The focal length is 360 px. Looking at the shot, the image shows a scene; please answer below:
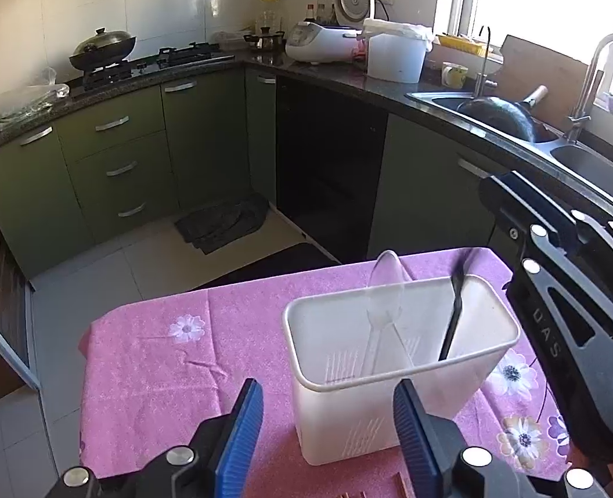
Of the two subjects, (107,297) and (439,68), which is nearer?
(439,68)

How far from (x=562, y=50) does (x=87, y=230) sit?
2137mm

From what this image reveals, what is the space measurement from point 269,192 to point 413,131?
0.995 metres

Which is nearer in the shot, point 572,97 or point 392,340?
point 392,340

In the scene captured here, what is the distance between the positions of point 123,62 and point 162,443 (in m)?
1.710

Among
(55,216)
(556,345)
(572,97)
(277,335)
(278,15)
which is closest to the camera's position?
(556,345)

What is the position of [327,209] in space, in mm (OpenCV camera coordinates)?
(82, -157, 1397)

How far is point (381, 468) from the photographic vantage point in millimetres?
268

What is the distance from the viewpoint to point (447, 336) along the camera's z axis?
244 mm

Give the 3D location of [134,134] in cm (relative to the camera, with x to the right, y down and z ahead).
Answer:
(-74.3, -51.7, 137.9)

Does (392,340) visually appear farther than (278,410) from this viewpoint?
No

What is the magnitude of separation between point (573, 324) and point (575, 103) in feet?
3.896

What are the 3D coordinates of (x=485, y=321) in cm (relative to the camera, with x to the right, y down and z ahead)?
(12.6, 4.8, 22.6)

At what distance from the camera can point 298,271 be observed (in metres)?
1.508

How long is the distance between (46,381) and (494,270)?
4.845ft

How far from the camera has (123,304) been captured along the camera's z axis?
1360 millimetres

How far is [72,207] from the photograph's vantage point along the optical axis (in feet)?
4.450

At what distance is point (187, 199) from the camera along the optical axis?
1739 mm

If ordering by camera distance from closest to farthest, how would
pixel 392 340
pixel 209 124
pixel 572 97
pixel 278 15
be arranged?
pixel 392 340, pixel 572 97, pixel 209 124, pixel 278 15

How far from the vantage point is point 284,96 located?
4.385 ft

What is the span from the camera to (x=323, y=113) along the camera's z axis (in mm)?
1186

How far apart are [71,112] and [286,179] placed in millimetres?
1001

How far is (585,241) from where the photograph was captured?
0.141 m
